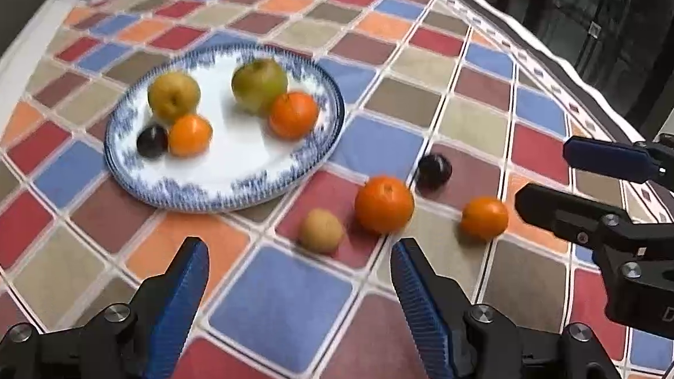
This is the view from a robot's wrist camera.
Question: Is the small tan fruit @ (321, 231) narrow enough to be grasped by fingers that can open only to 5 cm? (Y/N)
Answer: Y

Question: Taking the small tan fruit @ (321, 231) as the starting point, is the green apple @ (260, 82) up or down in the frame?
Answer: Up

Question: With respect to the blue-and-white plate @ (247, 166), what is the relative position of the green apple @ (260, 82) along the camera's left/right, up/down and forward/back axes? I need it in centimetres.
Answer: Right 0.8 cm; up 6.9 cm; forward 1.6 cm

